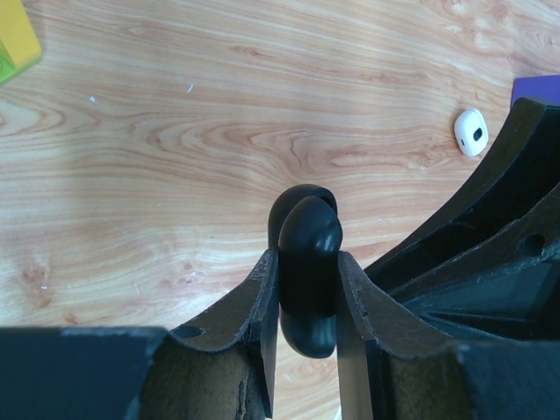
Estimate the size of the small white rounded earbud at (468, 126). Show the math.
Actual span ≈ 5.7 cm
Edges: (464, 110), (477, 155)
Apparent span = sqrt((477 - 464)^2 + (155 - 110)^2) = 47 px
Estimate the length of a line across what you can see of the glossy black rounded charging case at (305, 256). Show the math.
Actual span ≈ 6.5 cm
Edges: (305, 185), (305, 355)
Apparent span = 355 - 185 = 170 px
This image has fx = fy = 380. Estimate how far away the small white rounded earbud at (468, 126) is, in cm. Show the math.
Depth = focal length * actual span / apparent span = 380 * 5.7 / 47 = 46.1 cm
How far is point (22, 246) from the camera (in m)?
0.221
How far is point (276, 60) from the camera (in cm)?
31.3
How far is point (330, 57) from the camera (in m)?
0.347
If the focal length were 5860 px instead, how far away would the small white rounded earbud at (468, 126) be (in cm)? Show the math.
Depth = focal length * actual span / apparent span = 5860 * 5.7 / 47 = 710.7 cm
